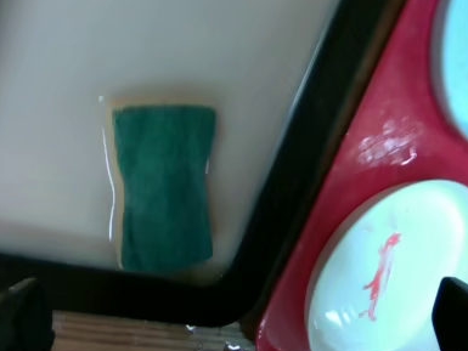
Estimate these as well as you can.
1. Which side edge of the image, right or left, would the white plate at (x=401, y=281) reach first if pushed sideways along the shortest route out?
right
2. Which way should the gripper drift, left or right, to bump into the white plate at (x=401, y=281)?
right
